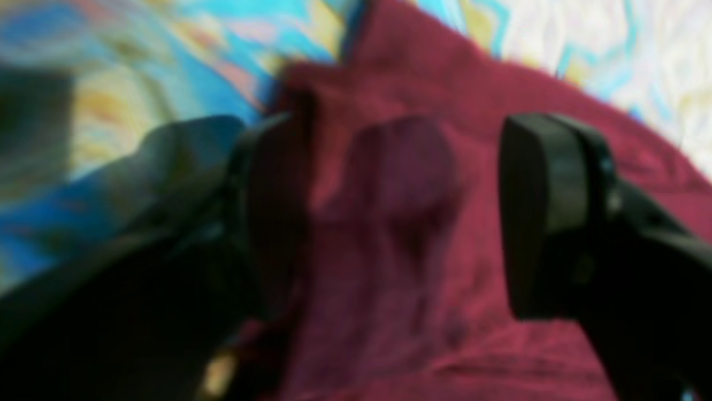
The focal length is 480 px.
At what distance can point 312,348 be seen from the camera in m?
0.17

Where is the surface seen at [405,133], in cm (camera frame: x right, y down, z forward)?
(1.5, -2.1, 14.6)

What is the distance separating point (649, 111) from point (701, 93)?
0.04 m

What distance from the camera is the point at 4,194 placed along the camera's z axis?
0.449ft

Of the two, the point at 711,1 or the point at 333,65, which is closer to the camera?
the point at 333,65

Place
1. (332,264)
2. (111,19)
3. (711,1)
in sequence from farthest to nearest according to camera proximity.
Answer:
1. (711,1)
2. (332,264)
3. (111,19)

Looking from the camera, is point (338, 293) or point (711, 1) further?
point (711, 1)

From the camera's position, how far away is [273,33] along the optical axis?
147 millimetres

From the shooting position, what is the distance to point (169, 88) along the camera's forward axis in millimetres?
142

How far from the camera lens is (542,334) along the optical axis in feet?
0.65

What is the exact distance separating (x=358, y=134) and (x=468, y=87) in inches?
1.50

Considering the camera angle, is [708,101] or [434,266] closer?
[434,266]

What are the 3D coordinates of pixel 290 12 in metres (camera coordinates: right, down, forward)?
(-0.019, -0.057, 0.147)

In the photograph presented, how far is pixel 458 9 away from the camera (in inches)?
6.38

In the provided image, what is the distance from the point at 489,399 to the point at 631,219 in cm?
14.6

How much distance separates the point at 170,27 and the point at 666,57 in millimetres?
197

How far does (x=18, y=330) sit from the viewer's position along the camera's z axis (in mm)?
60

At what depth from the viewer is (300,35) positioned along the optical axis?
0.489ft

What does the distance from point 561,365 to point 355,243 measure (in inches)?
4.51

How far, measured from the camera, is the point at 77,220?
0.467 feet

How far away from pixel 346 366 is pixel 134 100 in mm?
107

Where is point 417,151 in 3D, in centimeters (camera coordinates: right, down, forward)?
(2.0, -1.5, 14.8)

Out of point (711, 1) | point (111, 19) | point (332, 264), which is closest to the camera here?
point (111, 19)
